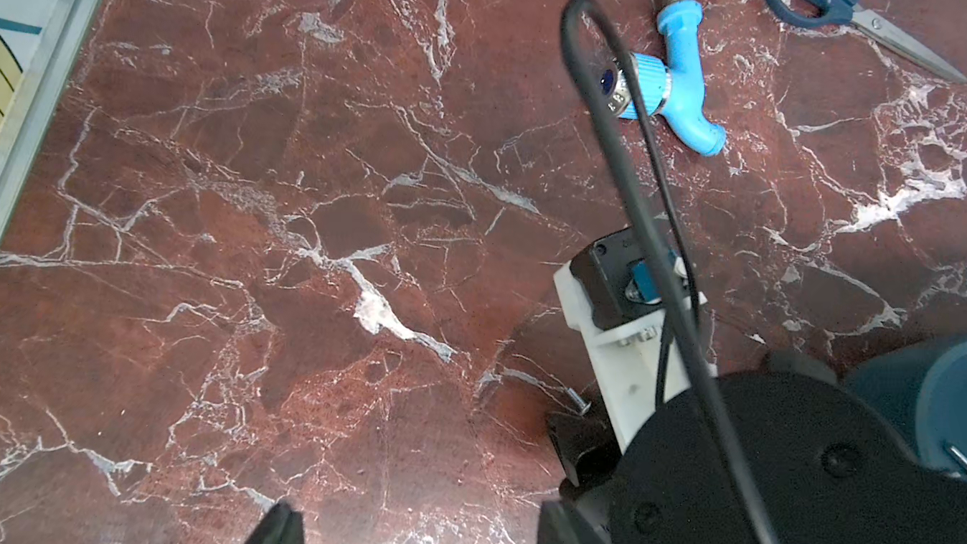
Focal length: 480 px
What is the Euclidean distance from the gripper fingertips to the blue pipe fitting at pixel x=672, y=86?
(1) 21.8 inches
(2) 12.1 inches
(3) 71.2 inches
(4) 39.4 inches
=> (2) 12.1 inches
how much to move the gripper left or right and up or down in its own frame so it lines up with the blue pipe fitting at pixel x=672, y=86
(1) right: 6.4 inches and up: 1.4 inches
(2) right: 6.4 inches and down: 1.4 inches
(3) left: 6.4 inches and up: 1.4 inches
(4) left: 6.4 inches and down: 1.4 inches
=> (1) right: 6.4 inches and up: 1.4 inches
